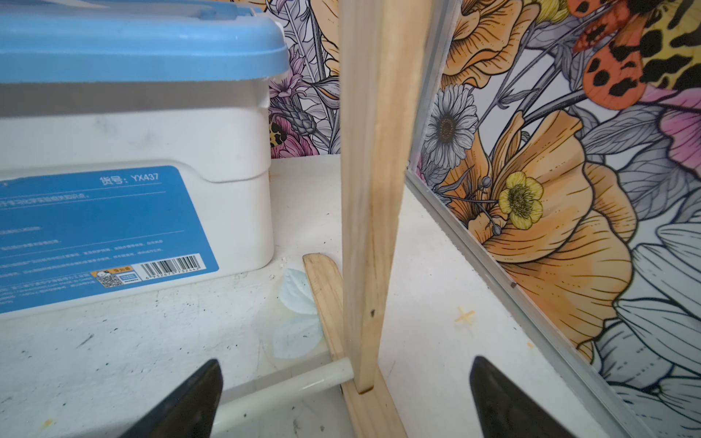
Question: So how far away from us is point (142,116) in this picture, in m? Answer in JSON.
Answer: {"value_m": 0.124}

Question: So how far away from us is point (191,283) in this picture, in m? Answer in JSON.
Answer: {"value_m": 0.221}

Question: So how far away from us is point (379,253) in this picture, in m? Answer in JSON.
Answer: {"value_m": 0.087}

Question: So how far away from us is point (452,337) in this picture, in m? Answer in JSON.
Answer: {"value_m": 0.215}

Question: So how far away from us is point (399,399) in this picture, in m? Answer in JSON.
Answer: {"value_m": 0.177}

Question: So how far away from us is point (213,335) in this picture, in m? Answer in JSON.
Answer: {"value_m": 0.198}

